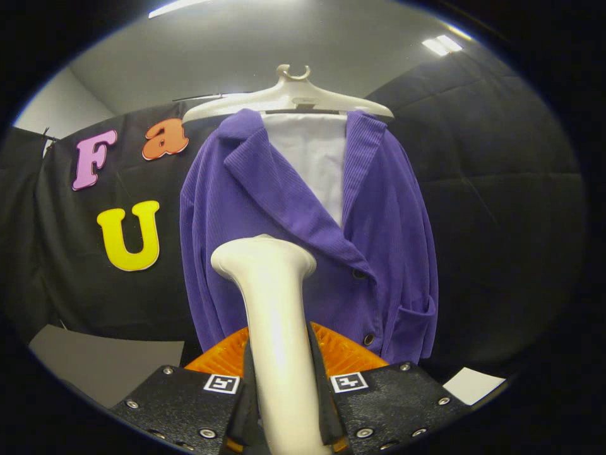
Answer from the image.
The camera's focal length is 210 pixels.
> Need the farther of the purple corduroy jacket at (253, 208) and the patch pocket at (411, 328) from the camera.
The patch pocket
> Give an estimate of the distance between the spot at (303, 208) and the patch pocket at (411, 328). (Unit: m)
About 0.283 m
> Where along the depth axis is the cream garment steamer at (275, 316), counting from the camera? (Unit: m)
About 0.114 m
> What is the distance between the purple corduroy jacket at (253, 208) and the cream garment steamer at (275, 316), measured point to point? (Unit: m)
About 0.154 m
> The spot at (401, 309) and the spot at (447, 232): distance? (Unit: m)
About 0.531 m
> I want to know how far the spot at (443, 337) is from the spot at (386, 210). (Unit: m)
About 0.729 m
